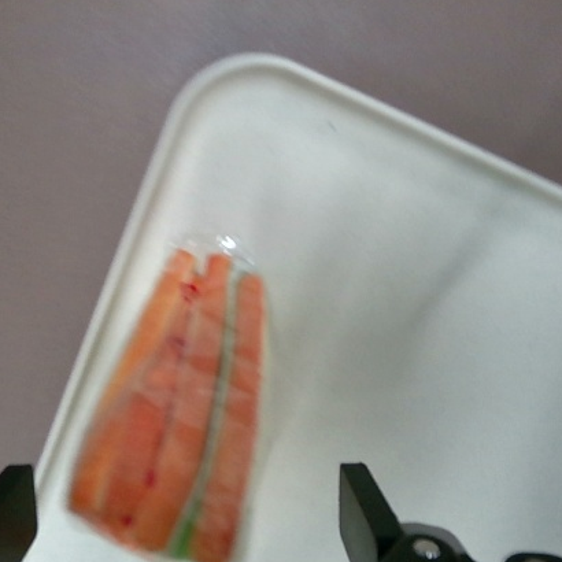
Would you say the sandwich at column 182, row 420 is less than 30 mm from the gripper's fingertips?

no

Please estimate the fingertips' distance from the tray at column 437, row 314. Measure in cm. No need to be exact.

12 cm

